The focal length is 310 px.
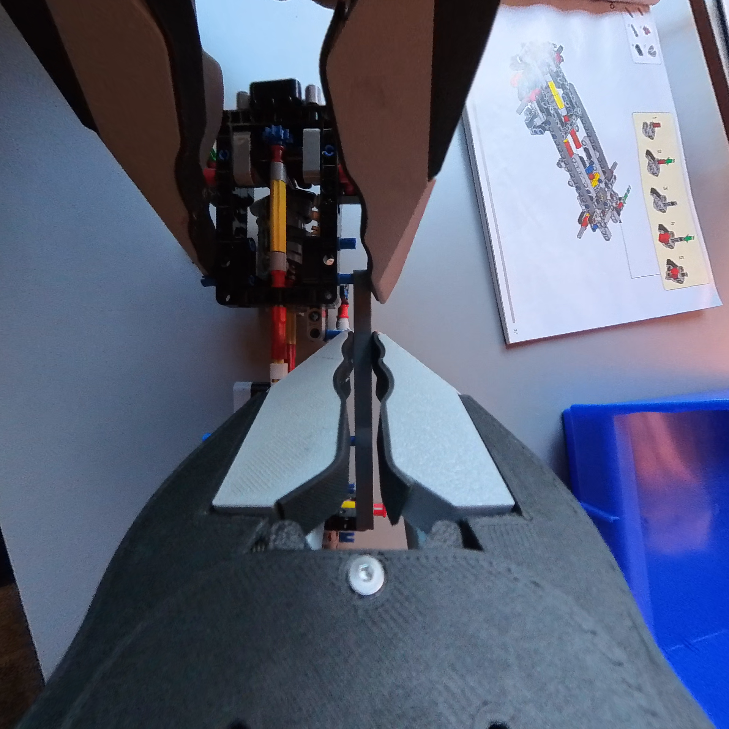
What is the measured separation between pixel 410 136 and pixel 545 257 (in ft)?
0.616

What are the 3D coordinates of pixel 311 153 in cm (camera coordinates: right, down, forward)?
(-2.3, -9.4, 13.6)

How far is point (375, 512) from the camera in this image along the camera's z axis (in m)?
0.154

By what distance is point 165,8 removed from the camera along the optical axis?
0.226 feet

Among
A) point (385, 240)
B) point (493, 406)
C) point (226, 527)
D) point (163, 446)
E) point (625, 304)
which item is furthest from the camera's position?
point (625, 304)

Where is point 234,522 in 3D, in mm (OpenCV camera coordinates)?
(-26, 32, 61)

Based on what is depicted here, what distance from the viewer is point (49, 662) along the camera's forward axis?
15.6cm

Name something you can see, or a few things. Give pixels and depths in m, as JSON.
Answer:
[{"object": "pale grey table", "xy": [98, 276], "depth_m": 0.170}]

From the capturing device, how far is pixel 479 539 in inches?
2.31

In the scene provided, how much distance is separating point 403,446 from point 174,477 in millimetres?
54

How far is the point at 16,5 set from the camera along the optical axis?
0.067m

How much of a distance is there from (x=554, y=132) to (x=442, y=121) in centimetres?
22.7

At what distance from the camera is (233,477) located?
69 millimetres

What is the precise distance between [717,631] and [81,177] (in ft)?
1.760

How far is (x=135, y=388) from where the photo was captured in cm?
17.1

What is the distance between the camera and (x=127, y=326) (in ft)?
0.563

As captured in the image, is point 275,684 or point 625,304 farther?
point 625,304

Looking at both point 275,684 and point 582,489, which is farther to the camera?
point 582,489
